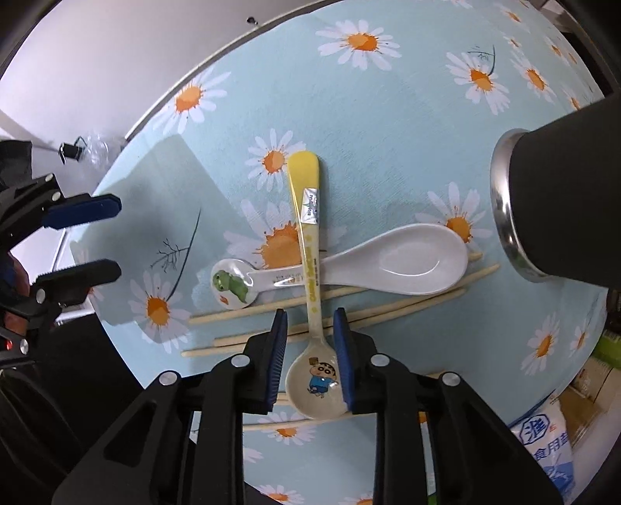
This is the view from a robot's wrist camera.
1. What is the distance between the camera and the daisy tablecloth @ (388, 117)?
12.0 cm
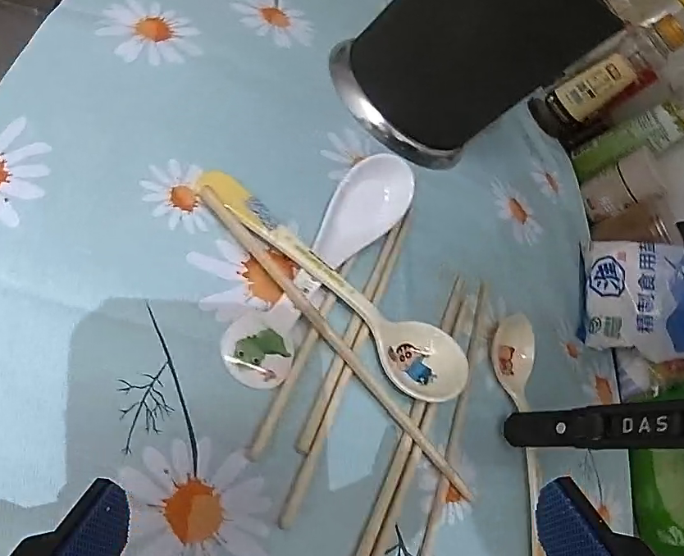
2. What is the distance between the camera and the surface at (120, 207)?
19.4 cm
